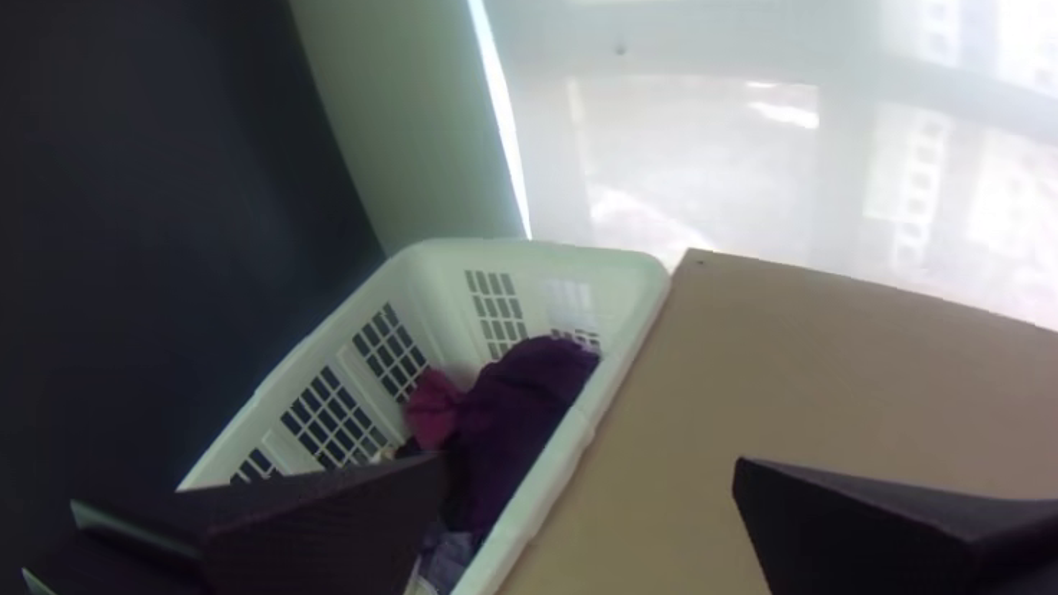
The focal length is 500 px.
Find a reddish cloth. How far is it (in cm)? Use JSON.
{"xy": [436, 407], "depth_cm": 68.9}
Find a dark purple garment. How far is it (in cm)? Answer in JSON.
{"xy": [512, 429], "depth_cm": 60.7}
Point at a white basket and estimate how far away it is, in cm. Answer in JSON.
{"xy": [528, 522], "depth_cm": 32.3}
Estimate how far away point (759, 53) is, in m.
0.527
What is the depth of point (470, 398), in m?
0.683
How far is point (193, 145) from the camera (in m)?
0.732
